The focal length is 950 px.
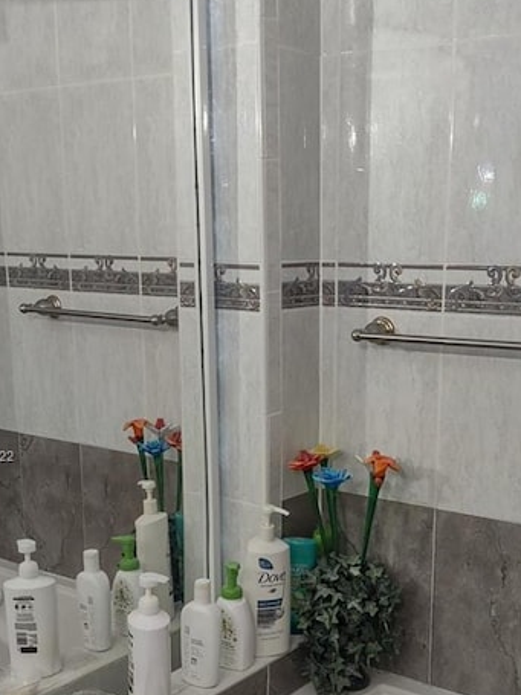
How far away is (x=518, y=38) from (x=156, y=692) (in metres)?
1.36

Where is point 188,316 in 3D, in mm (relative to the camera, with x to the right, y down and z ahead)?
(-145, -59, 1963)

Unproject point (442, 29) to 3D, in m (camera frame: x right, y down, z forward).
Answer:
(0.35, -0.61, 1.91)

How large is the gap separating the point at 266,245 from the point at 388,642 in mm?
878

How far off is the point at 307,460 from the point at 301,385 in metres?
0.16

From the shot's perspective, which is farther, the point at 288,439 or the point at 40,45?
the point at 288,439

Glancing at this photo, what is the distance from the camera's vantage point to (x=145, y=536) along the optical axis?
6.24ft

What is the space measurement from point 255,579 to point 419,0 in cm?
119

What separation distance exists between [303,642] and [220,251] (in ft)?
2.77

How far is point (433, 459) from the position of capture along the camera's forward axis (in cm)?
198

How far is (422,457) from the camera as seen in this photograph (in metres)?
2.00

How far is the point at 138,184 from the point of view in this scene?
188 cm

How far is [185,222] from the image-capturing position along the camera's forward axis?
1945mm

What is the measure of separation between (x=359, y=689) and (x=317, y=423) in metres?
0.59

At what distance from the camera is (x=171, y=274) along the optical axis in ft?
6.33

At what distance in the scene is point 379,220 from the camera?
202cm

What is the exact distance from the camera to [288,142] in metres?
1.99

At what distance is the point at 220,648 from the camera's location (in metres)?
1.85

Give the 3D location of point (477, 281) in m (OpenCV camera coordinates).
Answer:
(0.43, -0.13, 1.88)
